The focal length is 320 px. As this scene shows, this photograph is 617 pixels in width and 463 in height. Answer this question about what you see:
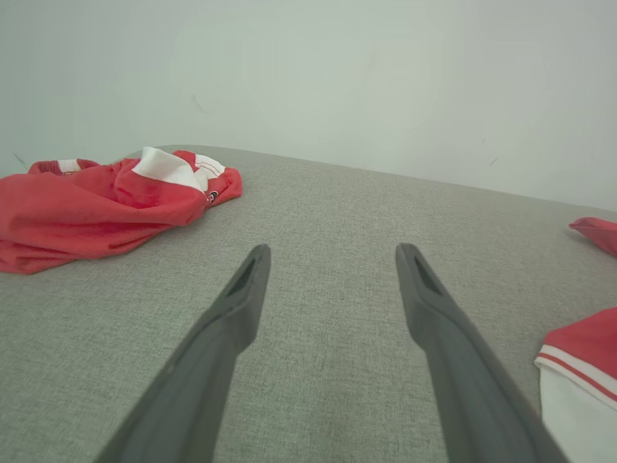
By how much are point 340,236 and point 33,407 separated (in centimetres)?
23.8

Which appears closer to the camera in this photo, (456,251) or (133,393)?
(133,393)

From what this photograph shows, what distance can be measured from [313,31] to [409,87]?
0.193 metres

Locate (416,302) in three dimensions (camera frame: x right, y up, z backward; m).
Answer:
(0.030, -0.019, -0.082)

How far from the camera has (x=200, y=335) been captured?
2.93 inches

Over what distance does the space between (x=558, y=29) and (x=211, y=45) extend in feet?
1.928

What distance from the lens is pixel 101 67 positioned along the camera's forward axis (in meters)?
0.622

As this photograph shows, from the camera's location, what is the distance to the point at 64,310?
216 mm

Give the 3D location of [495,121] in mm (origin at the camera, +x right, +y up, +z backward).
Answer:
(347, 205, -552)

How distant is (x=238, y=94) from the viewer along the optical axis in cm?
60.9

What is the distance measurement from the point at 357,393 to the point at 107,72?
0.737 m

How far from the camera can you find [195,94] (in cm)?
62.2

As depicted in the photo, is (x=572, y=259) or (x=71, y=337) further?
(x=572, y=259)

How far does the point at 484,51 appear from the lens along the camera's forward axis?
0.504 m

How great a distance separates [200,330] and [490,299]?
236 mm

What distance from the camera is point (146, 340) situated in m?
0.200

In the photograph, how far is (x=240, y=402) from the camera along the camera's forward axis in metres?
0.171

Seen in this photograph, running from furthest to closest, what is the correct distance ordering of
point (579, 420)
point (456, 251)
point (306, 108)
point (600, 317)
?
point (306, 108), point (456, 251), point (600, 317), point (579, 420)

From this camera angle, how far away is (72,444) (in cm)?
15.4

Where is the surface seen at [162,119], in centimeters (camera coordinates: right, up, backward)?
(-29.7, 22.8, -65.6)

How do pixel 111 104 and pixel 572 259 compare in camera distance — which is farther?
pixel 111 104

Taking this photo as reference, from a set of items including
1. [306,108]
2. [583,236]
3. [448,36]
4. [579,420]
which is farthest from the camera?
[306,108]

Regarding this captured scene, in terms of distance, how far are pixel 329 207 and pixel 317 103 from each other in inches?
13.12
